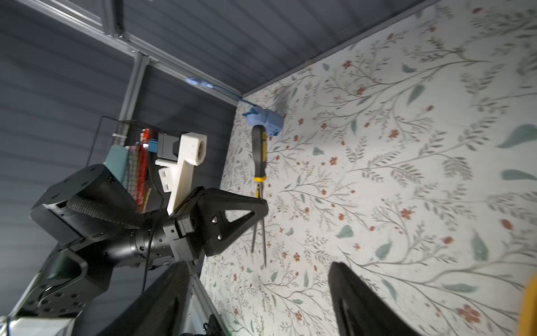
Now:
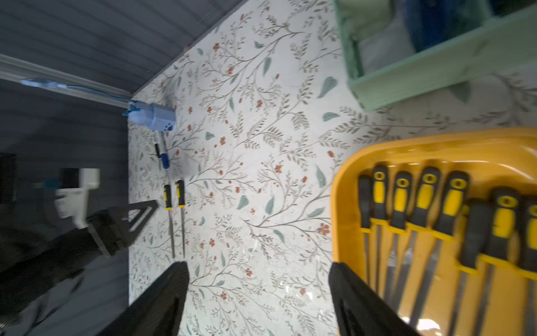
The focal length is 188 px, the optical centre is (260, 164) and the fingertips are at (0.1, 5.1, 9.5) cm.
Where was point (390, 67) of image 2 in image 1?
out of view
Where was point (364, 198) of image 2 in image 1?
out of view
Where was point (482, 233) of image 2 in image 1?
out of view
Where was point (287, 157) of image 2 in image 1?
[424, 205]
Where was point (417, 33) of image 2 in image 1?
out of view
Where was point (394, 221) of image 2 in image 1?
out of view
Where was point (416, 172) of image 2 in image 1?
out of view
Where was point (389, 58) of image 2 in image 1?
out of view
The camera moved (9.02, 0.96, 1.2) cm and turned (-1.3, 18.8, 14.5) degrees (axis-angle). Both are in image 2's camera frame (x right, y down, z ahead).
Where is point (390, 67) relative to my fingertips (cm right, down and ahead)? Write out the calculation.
Match in image 1: out of view, so can't triangulate
Depth by eye ≈ 15.1 cm
Right of the camera ≈ 10.5 cm
Down from the camera ≈ -7.3 cm
From the fingertips = (right, down, depth) - fingertips = (10.5, -7.3, 15.1) - (0.1, 5.1, 9.5) = (10.4, -12.4, 5.6) cm
Between the fingers? no
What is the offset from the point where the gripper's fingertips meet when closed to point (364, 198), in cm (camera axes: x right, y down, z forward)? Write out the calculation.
Match in image 1: out of view, so can't triangulate
Depth by eye ≈ 21.7 cm
Right of the camera ≈ 12.0 cm
Down from the camera ≈ 3.6 cm
From the fingertips = (right, down, depth) - fingertips = (12.0, 3.6, 21.7) - (0.1, 5.1, 9.5) = (11.9, -1.5, 12.2) cm
Between the fingers? no
